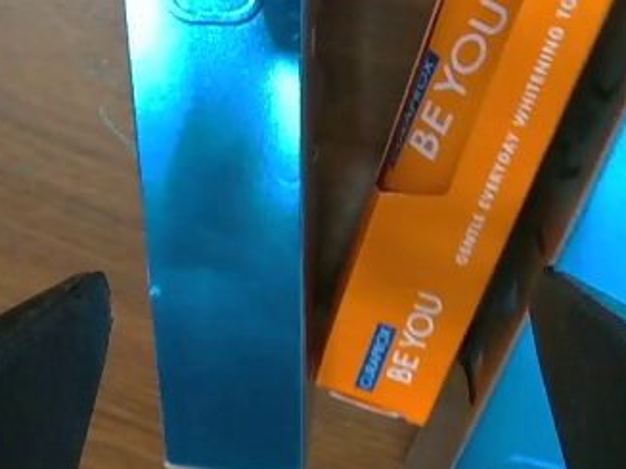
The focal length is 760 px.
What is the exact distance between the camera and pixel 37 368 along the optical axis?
0.114m

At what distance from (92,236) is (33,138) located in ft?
0.119

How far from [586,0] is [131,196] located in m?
0.147

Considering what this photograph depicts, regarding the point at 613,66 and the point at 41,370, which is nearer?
the point at 41,370

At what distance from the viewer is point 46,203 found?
0.801ft

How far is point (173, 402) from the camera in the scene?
20.5cm

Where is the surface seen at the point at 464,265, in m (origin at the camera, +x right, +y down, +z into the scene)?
(0.037, 0.007, 0.185)

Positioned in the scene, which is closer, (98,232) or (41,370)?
(41,370)

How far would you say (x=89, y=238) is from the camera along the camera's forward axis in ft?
0.811

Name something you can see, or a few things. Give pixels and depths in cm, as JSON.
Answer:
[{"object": "shiny blue box", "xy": [226, 67], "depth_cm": 16.3}, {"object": "orange box", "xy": [492, 106], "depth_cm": 16.6}]

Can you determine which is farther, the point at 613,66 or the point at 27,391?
the point at 613,66

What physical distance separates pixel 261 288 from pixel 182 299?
0.068 ft

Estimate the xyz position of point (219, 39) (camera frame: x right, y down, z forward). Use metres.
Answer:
(-0.020, -0.042, 0.160)

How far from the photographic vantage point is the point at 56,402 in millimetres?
121

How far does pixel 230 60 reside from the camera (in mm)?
162

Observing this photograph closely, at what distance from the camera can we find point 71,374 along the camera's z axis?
0.421 feet

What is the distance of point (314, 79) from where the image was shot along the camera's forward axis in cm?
18.8

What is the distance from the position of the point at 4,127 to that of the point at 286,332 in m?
0.116
